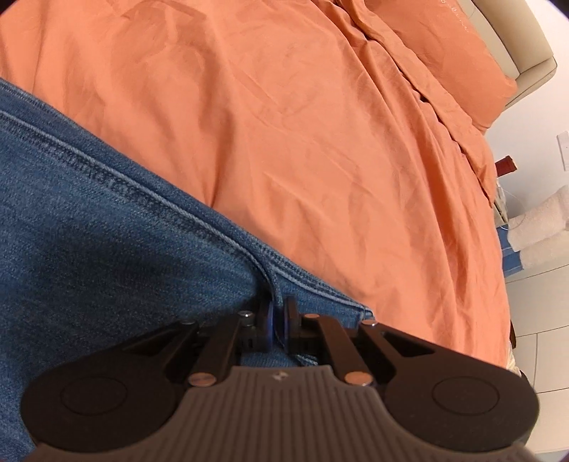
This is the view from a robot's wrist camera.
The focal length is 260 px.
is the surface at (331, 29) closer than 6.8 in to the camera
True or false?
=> false
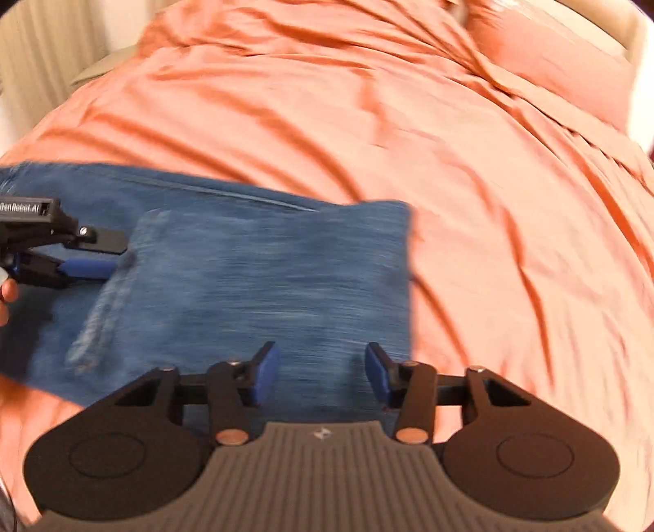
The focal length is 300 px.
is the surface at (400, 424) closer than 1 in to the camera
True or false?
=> false
